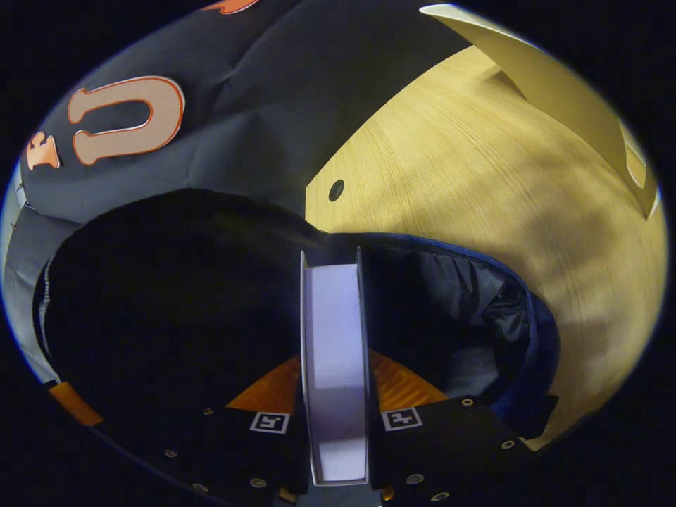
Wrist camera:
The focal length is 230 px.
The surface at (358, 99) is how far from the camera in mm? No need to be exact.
386
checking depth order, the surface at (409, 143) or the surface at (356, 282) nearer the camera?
surface at (356, 282)
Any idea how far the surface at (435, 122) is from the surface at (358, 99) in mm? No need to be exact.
206
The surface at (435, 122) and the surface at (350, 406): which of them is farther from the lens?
surface at (435, 122)
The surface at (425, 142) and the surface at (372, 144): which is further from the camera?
surface at (372, 144)
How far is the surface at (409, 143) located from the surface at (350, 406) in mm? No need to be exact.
400
